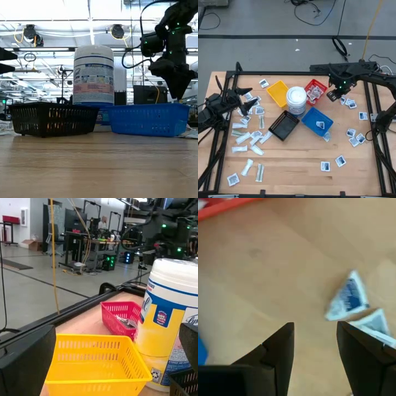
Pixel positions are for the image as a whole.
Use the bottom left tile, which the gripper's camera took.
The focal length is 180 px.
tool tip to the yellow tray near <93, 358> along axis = 18.9 centimetres
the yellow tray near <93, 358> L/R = left
